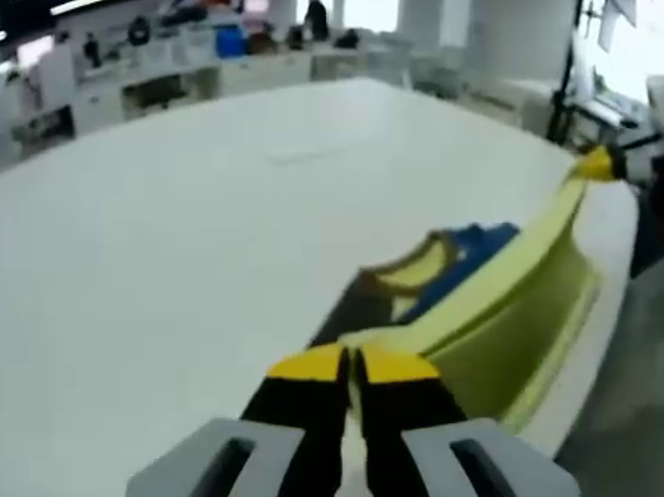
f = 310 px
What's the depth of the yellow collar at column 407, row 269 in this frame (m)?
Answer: 0.347 metres
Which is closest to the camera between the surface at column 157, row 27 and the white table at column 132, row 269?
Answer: The white table at column 132, row 269
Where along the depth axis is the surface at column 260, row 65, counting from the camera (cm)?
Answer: 207.0 centimetres
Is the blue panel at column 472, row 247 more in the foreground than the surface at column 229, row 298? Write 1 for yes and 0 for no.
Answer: 0
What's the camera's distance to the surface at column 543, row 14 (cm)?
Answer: 271.7 centimetres
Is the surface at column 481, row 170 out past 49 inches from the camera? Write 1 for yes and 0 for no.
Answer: 0
